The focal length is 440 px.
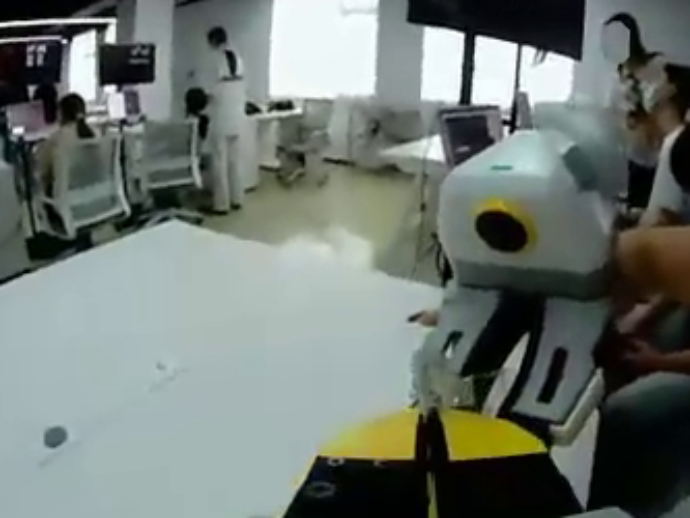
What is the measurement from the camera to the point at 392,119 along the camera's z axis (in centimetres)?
485.0

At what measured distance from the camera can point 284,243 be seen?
3.200m

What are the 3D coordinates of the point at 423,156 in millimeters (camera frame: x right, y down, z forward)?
(409, -539, 2240)

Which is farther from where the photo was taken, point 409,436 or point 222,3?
point 222,3

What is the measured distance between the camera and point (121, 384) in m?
0.589

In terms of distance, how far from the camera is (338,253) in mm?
3027

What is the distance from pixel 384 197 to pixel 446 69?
1712 millimetres

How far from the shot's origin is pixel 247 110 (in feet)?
14.991

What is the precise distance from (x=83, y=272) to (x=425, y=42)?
465.4 cm

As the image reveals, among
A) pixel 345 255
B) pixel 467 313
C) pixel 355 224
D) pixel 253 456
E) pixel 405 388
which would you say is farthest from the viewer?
pixel 355 224

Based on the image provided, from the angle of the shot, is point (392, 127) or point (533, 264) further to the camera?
point (392, 127)

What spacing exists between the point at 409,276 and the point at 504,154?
2.544 meters

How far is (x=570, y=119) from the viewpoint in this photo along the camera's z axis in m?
0.162

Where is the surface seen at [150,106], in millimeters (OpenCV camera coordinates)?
(-2900, -2062, 5641)

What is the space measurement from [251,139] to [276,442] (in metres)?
3.992

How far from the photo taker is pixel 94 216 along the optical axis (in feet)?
7.965

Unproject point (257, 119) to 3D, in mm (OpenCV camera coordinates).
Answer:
(-931, -1400, 4305)

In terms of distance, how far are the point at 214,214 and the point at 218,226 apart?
0.332m

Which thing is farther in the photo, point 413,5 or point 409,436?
point 413,5

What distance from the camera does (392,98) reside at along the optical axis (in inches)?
193.34

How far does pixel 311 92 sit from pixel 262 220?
2.448 metres

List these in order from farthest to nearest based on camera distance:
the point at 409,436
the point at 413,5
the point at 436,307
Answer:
the point at 436,307 > the point at 413,5 > the point at 409,436

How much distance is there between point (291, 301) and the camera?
841 millimetres
